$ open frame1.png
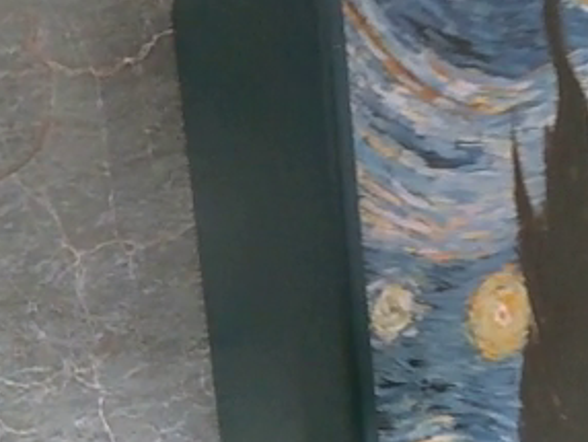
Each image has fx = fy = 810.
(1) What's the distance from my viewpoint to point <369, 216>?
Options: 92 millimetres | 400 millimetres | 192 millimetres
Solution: 92 millimetres
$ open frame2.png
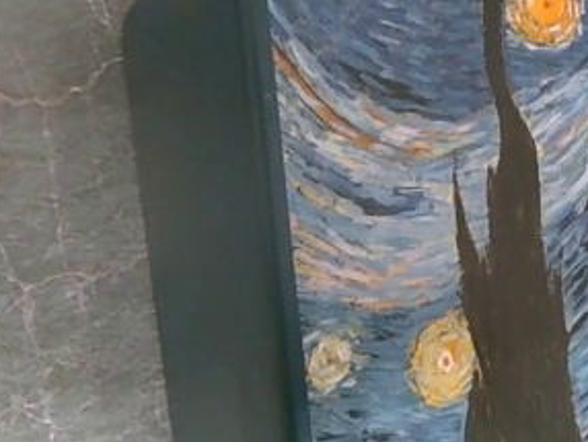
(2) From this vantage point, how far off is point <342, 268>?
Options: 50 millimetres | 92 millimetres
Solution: 92 millimetres
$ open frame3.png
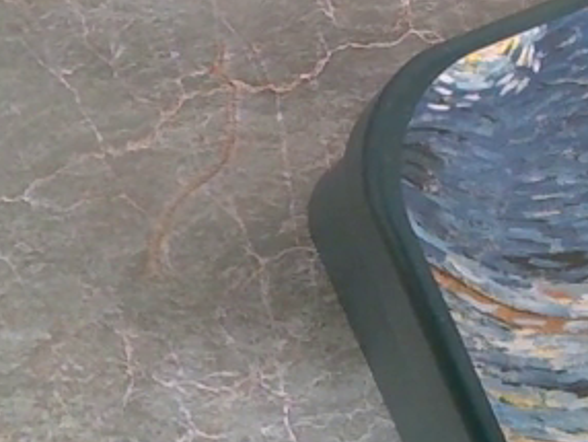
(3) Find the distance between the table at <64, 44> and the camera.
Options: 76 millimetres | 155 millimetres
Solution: 155 millimetres
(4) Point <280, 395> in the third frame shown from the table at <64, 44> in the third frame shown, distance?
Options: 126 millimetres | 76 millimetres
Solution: 76 millimetres
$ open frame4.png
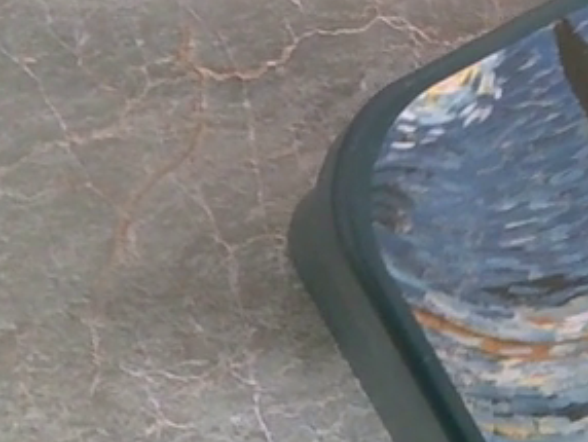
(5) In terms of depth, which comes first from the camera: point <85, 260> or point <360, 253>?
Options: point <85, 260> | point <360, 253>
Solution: point <360, 253>
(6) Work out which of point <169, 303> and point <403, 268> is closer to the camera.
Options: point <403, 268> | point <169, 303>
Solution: point <403, 268>
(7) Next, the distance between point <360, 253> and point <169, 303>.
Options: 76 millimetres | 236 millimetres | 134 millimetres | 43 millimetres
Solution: 76 millimetres
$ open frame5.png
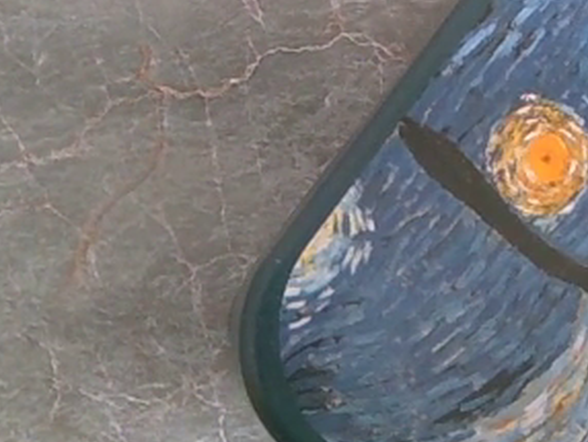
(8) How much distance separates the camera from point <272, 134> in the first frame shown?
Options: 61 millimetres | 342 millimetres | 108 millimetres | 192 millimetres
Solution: 108 millimetres
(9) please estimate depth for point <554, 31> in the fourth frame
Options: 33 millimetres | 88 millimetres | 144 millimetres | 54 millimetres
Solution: 88 millimetres
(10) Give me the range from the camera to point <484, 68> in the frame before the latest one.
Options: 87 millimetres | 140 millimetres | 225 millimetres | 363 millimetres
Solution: 87 millimetres
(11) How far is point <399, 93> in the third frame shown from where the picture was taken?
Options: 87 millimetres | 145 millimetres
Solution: 87 millimetres
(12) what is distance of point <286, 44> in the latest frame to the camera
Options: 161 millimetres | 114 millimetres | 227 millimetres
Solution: 161 millimetres
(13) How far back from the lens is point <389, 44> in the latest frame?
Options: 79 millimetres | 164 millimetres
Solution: 164 millimetres
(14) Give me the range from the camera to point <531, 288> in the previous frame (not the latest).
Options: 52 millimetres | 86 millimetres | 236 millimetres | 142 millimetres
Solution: 86 millimetres
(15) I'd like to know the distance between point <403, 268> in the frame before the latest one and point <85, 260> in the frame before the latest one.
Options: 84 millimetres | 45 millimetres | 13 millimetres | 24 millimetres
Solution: 84 millimetres
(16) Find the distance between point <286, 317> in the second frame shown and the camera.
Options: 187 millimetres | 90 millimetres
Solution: 90 millimetres
